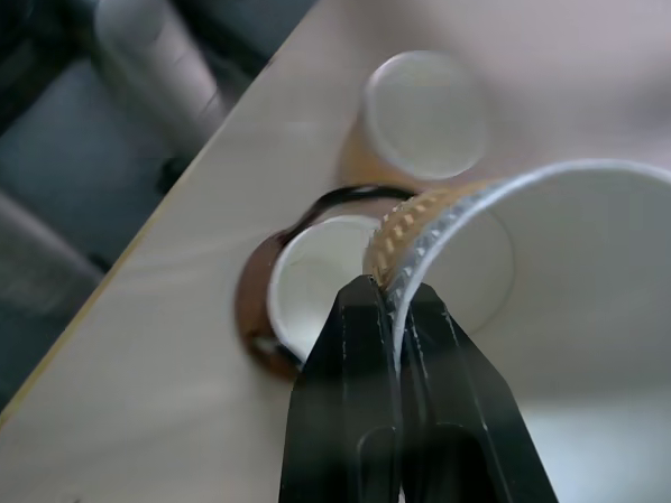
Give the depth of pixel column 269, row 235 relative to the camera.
roughly 0.283 metres
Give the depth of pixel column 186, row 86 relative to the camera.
roughly 0.412 metres
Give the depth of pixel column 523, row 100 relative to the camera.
roughly 0.363 metres
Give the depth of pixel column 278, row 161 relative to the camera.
roughly 0.298 metres
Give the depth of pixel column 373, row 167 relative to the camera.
roughly 0.259 metres
